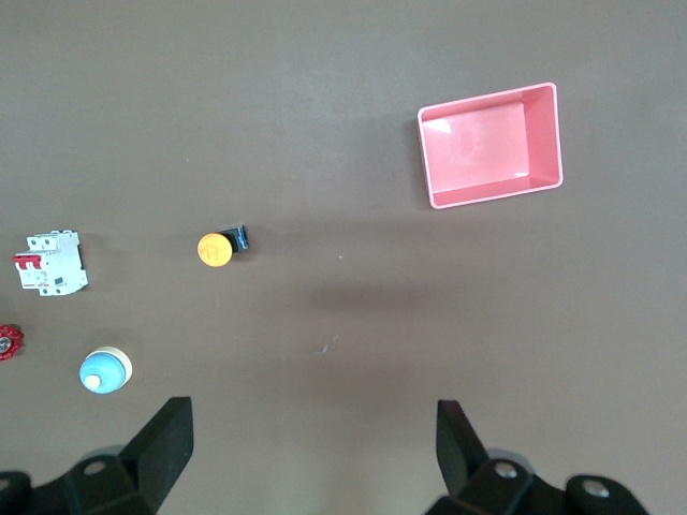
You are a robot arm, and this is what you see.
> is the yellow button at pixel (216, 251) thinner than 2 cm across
no
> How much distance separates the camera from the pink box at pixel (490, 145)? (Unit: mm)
Depth: 506 mm.
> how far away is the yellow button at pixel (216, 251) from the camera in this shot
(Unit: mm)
Its depth is about 472 mm.
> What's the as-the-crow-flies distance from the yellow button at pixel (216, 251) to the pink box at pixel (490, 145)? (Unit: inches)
Somewhere around 13.8 in.
